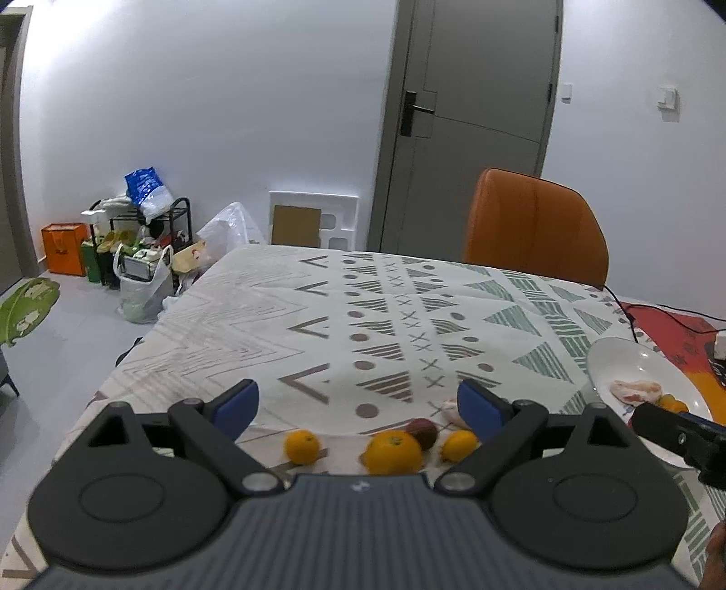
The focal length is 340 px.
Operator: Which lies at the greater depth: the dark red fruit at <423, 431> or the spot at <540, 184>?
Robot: spot at <540, 184>
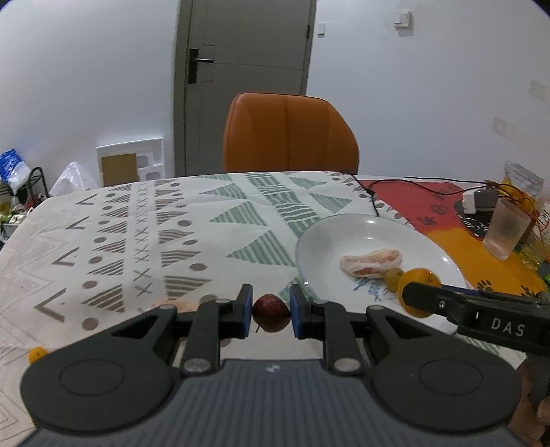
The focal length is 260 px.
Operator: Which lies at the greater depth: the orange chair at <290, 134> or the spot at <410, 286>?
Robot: orange chair at <290, 134>
